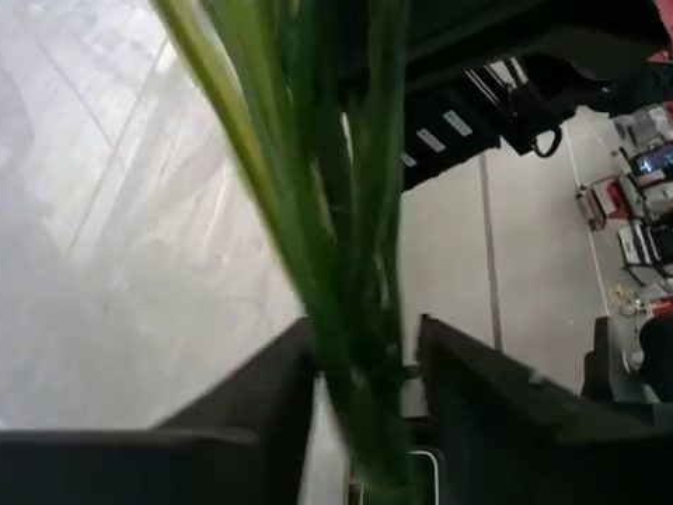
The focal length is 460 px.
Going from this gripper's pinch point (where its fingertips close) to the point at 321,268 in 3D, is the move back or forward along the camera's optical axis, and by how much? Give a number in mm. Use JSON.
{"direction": "back", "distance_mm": 24}

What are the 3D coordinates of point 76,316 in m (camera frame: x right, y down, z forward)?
(-0.097, 0.024, 0.166)

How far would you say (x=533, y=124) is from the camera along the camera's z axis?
1.848 feet

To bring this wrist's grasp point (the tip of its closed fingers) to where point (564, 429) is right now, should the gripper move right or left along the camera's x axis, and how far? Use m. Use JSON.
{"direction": "right", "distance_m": 0.020}

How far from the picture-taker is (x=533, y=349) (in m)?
2.44

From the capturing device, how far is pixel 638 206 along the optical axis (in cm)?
418.7

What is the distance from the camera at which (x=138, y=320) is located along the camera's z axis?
181 mm

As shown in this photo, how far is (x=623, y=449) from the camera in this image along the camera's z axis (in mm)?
43

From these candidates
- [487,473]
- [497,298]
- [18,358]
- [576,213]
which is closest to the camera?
[487,473]

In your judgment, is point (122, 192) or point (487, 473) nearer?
point (487, 473)

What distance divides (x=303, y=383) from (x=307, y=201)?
0.108 feet

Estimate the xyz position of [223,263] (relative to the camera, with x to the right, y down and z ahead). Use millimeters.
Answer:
(-55, 5, 220)

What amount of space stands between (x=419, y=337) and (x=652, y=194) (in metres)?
5.07

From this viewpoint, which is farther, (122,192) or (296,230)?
(122,192)

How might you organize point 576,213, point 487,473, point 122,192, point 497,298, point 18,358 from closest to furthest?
point 487,473 < point 18,358 < point 122,192 < point 497,298 < point 576,213

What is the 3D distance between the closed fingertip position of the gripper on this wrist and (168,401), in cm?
11.0

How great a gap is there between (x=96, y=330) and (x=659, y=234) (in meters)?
4.93

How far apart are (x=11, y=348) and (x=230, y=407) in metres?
0.13

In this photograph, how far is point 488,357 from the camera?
82mm

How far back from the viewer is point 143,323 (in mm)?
182

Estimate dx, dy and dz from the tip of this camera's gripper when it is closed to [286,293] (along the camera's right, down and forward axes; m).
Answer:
(-0.035, 0.002, 0.132)

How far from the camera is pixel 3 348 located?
0.483 ft

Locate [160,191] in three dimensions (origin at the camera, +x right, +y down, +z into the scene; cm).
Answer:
(-8.1, -2.8, 20.8)

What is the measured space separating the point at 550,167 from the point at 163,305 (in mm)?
4003

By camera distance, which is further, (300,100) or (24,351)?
(24,351)

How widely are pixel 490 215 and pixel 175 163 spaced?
8.423 ft

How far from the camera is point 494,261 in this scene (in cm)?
245.6
